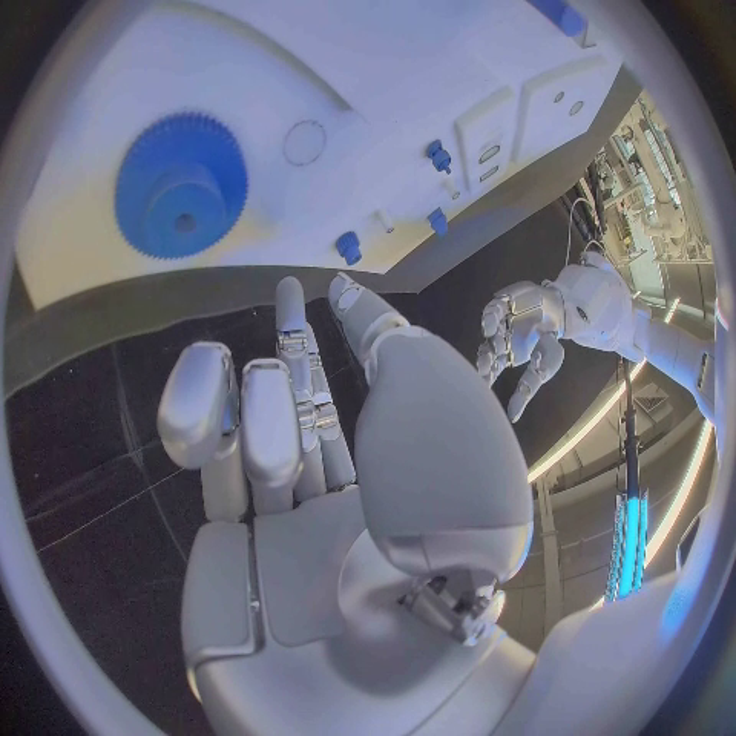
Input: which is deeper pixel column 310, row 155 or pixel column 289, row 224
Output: pixel column 289, row 224
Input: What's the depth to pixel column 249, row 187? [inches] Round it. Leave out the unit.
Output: 3
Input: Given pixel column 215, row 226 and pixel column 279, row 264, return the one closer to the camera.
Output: pixel column 215, row 226
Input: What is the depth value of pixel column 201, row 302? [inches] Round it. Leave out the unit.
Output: 5
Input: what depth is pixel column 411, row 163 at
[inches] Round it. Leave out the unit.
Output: 5
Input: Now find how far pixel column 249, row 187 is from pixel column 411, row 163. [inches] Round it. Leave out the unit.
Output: 5
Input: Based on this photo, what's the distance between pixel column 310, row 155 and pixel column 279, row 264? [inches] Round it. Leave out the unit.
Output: 4
